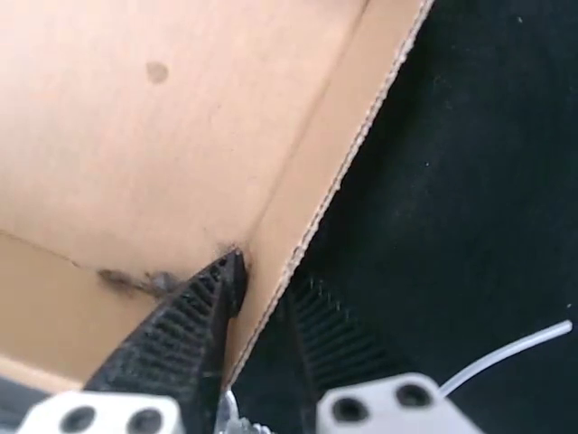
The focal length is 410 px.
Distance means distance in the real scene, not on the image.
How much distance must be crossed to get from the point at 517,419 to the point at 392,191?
109 mm

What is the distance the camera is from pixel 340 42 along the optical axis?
13.3 centimetres

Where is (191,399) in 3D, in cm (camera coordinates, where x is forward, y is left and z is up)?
(8.2, 1.8, -3.7)

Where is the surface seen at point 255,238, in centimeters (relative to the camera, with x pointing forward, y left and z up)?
(13.5, 1.0, -0.9)

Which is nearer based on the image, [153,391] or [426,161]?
[153,391]

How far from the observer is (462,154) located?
145 mm

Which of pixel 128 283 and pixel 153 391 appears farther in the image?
pixel 128 283

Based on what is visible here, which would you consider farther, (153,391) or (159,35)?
(159,35)

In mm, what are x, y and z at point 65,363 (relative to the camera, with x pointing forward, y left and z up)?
(95, 50, -35)

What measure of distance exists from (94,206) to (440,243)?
0.396 feet

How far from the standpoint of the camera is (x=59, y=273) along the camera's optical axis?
0.13m

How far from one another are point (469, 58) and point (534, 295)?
0.09 metres

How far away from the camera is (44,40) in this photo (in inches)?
4.93

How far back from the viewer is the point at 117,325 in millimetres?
115

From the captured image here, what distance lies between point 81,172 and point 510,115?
14.7cm

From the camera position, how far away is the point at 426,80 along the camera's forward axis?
14.0 centimetres

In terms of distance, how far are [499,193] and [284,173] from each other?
79 mm

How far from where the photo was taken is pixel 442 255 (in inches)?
5.90

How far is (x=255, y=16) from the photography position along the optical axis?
130mm

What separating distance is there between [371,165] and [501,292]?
71 millimetres

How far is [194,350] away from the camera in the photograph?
0.310 feet
